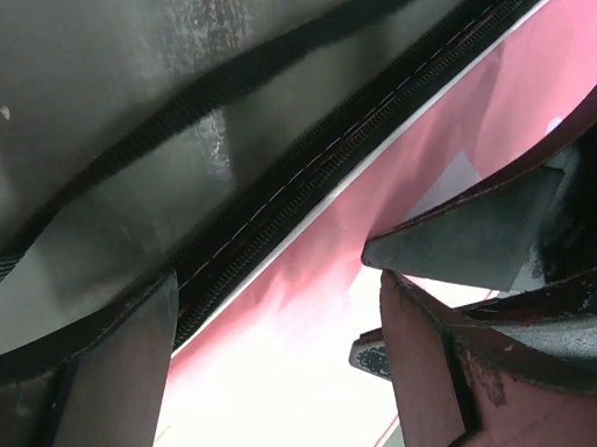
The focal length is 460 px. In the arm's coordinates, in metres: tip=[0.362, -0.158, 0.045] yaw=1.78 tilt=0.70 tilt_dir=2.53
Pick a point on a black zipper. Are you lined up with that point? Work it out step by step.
Black zipper: pixel (213, 264)
Going straight down, the gripper lands at: (262, 271)
Error right in the picture ≈ -0.013 m
Error up in the picture ≈ 0.001 m
Picture right, in the arm's axes = (cos(yaw), sin(yaw)) = (cos(1.78), sin(1.78)) = (-0.208, 0.978)
Picture up, in the arm's axes = (-sin(yaw), cos(yaw)) = (-0.978, -0.208)
Move = error right · picture right + error up · picture up = -0.013 · (-0.208, 0.978) + 0.001 · (-0.978, -0.208) = (0.002, -0.013) m
Goal = tip + move = (0.362, -0.158) + (0.002, -0.013) = (0.364, -0.171) m
Length of the move = √(0.002² + (-0.013)²) = 0.013 m
Lined up (within 0.02 m)? 0.013 < 0.02, so yes
